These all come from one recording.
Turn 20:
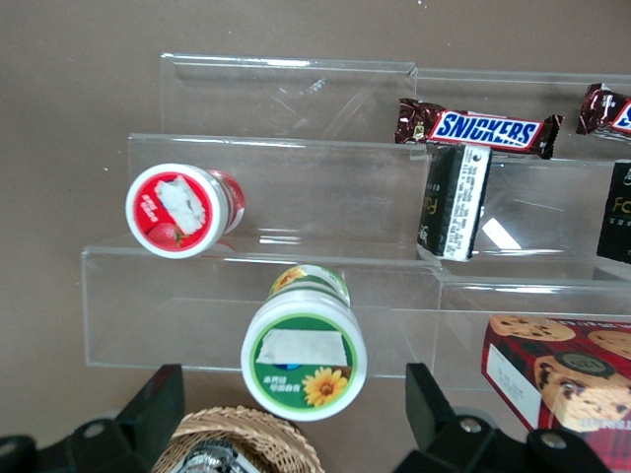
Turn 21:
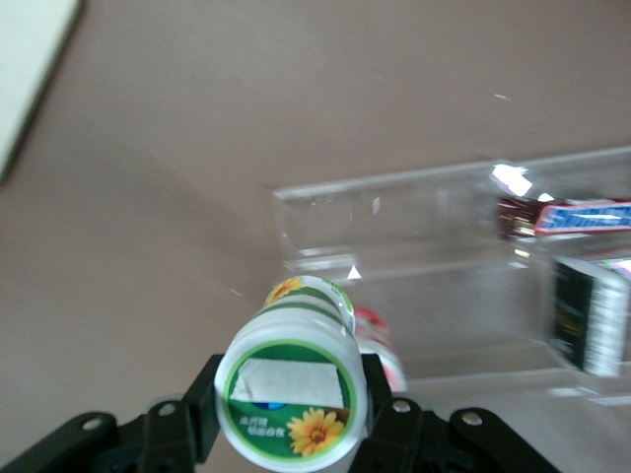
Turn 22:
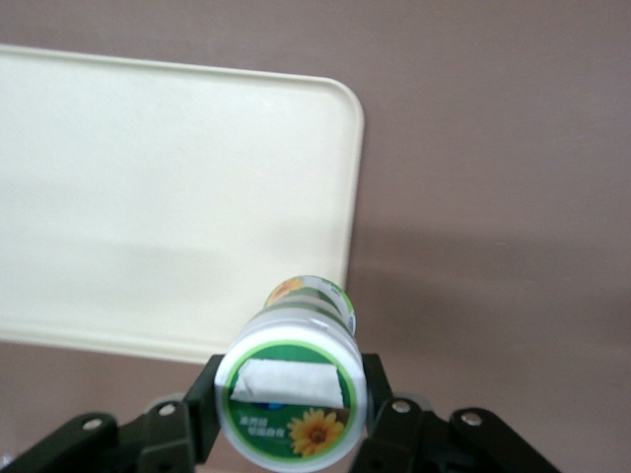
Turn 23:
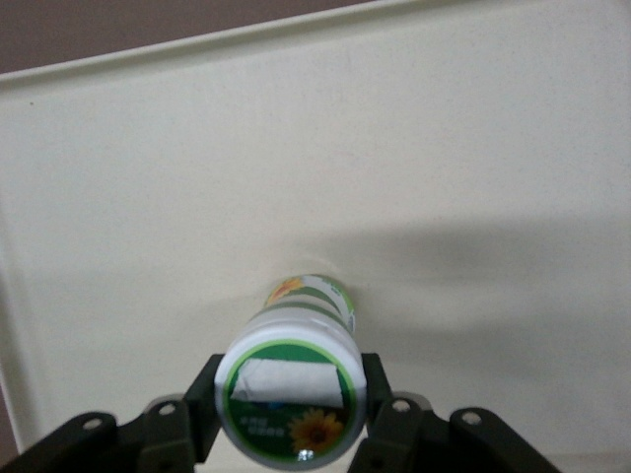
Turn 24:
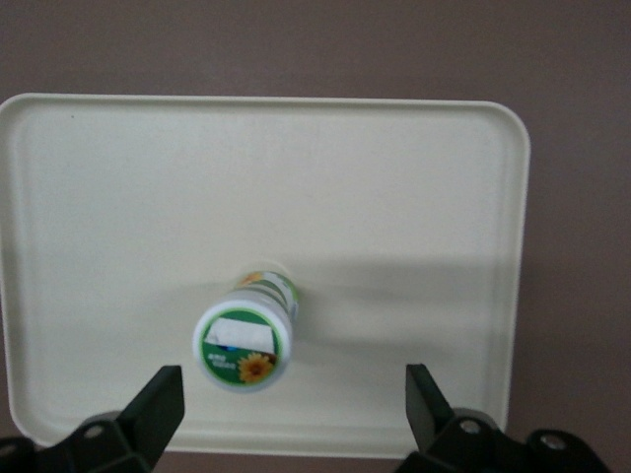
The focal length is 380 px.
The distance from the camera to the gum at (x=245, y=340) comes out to seventeen centimetres.
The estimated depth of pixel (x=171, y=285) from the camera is twenty-nine centimetres.
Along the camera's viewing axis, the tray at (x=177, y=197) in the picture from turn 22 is thirty-four centimetres out.
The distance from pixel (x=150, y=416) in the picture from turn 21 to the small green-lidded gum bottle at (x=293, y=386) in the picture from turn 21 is five centimetres.
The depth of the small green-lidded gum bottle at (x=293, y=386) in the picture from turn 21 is thirteen centimetres.
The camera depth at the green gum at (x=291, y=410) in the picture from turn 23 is twelve centimetres.
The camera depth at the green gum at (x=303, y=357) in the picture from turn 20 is sixteen centimetres.
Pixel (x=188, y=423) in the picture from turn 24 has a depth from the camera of thirty centimetres.
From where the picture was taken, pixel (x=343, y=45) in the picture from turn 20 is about thirty-seven centimetres away.
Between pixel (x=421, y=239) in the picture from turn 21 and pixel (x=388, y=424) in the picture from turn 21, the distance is thirty-three centimetres.
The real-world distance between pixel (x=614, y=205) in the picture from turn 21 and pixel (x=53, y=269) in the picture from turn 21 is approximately fifty-nine centimetres.
